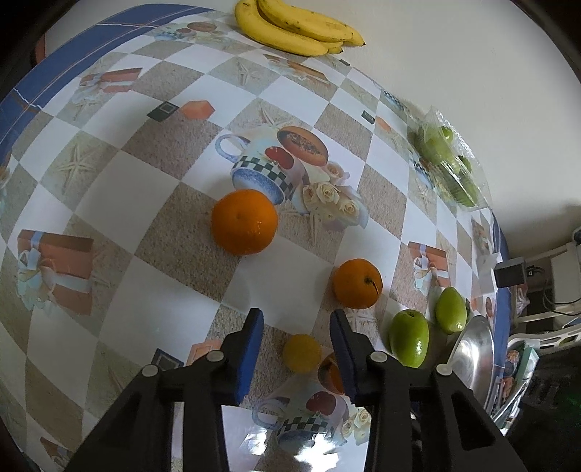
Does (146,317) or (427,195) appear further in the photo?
(427,195)

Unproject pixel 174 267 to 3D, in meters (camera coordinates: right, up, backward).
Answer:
(-0.075, -0.007, -0.125)

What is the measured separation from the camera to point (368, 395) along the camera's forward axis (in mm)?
64

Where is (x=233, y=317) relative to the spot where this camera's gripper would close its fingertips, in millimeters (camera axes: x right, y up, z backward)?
(-38, -5, -3)

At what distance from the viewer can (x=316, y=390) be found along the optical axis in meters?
0.14

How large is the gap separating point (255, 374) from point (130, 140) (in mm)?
199

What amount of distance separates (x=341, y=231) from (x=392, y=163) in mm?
134

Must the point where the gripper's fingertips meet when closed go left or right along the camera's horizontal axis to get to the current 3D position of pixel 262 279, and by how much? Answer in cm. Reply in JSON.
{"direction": "left", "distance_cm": 2.1}

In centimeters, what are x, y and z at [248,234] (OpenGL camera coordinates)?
(-2.5, 1.2, -12.0)

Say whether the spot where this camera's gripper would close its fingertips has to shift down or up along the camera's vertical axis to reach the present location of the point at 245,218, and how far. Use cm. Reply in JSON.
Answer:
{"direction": "up", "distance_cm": 5.5}

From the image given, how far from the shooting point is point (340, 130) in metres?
0.21

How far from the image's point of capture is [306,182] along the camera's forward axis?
0.18m

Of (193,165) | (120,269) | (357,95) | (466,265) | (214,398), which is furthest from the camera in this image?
(466,265)

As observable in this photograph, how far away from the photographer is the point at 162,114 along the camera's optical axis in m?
0.14

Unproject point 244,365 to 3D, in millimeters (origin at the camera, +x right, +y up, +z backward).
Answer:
(-18, -40, -73)

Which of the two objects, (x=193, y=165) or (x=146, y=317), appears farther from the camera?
(x=193, y=165)

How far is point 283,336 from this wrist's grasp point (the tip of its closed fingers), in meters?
0.03

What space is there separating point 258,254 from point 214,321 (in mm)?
53

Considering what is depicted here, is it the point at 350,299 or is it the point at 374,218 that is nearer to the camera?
the point at 350,299

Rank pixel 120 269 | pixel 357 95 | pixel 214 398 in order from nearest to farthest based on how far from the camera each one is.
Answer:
1. pixel 214 398
2. pixel 120 269
3. pixel 357 95

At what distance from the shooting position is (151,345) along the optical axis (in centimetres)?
10.8

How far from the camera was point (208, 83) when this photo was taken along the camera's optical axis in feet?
0.53

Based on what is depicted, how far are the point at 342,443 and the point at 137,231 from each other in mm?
231

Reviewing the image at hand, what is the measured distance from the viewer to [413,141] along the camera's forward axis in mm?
288

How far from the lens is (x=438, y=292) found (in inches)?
8.90

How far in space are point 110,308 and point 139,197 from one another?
0.08 m

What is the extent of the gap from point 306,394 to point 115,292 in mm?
148
